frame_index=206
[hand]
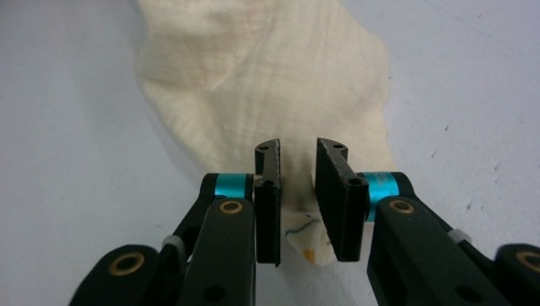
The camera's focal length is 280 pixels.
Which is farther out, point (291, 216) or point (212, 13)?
point (212, 13)

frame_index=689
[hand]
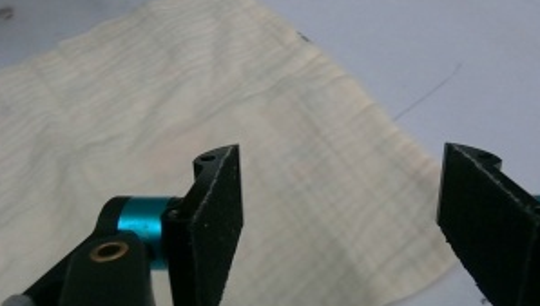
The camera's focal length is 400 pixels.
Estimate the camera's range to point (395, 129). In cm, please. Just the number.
21.8

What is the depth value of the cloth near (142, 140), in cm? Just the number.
24.2

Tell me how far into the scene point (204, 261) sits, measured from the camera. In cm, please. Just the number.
7.6

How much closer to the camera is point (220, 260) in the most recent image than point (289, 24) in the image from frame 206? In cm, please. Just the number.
8.2

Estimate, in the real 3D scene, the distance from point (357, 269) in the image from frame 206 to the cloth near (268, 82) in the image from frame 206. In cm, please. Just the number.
9.9

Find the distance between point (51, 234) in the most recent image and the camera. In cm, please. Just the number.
21.2

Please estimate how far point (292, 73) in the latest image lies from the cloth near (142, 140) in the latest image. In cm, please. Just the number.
10.2

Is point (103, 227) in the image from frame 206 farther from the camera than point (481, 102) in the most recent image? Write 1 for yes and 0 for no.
0

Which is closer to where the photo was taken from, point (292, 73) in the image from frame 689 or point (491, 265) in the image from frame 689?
point (491, 265) in the image from frame 689

